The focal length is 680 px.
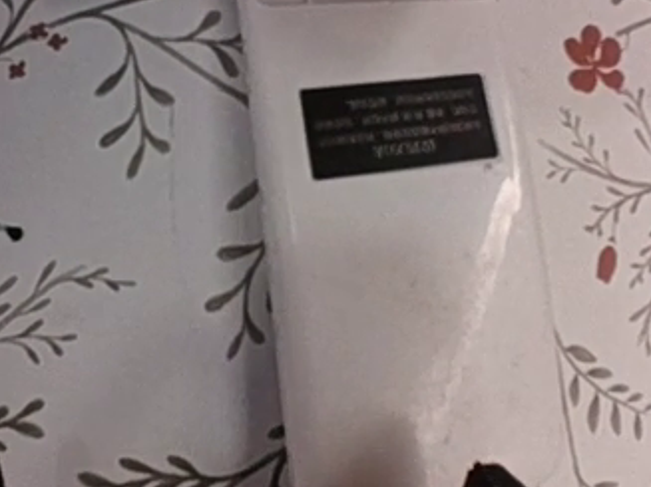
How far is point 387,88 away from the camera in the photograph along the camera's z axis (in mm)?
124

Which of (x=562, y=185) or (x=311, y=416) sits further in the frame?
(x=562, y=185)

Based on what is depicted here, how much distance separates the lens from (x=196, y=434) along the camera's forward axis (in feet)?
0.42

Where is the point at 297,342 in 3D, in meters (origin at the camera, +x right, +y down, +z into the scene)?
(-0.005, 0.017, 0.118)

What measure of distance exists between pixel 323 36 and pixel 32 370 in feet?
0.28

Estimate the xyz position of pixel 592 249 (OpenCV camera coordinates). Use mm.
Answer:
(61, 2, 149)

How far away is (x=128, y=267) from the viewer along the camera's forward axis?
5.09 inches

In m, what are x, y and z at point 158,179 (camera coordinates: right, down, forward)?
(-0.033, -0.013, 0.132)

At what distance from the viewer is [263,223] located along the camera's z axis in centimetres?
12.3

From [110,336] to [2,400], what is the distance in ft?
0.09

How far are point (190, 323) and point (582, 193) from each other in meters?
0.09

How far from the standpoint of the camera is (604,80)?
0.15m

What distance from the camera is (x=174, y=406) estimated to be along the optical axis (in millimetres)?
129

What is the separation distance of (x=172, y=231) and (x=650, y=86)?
12.2cm

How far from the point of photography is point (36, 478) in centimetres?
12.2

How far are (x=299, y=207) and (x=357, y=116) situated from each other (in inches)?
0.79

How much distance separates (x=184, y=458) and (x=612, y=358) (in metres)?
0.10

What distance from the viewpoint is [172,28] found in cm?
13.5

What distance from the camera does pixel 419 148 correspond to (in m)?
0.12
